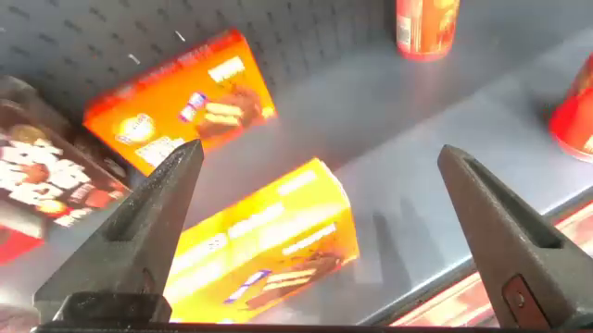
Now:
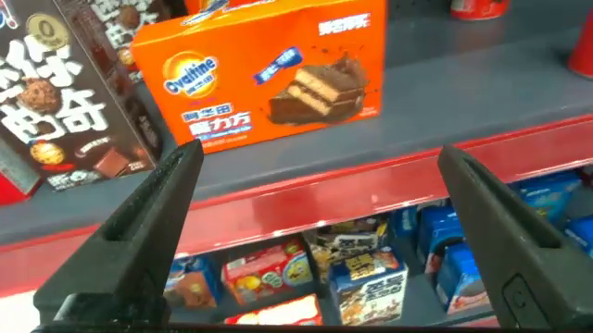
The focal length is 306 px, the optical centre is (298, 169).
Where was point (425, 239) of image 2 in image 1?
hidden
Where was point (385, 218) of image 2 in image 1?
hidden
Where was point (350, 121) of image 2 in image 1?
[332, 271]
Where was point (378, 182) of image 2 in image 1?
out of view
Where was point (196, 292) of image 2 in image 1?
out of view
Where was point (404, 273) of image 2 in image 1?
hidden
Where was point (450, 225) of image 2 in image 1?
hidden
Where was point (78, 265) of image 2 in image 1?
on the gripper
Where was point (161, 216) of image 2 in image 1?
on the gripper
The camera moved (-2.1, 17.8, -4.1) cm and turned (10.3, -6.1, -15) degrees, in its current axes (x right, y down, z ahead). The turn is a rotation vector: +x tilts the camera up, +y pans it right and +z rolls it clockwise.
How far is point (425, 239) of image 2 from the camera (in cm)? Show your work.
Match in image 1: hidden, so can't triangulate
Estimated depth: about 55.6 cm
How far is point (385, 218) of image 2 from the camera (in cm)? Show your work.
Match in image 1: hidden, so can't triangulate
Estimated depth: about 52.1 cm
